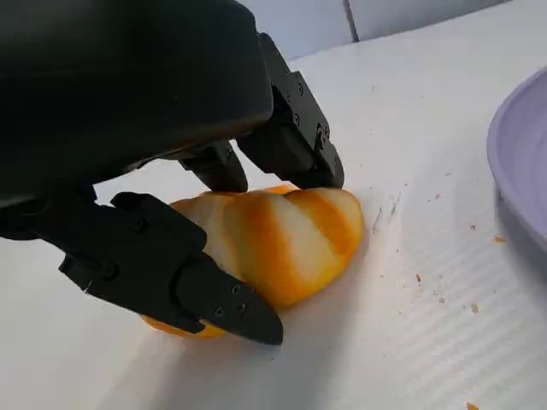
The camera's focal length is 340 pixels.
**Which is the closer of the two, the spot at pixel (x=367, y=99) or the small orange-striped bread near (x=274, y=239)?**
small orange-striped bread near (x=274, y=239)

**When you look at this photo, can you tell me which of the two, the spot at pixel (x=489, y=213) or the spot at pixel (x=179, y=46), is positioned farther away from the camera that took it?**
spot at pixel (x=489, y=213)

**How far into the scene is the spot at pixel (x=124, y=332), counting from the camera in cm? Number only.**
18.0

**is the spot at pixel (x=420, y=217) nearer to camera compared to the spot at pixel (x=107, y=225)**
no

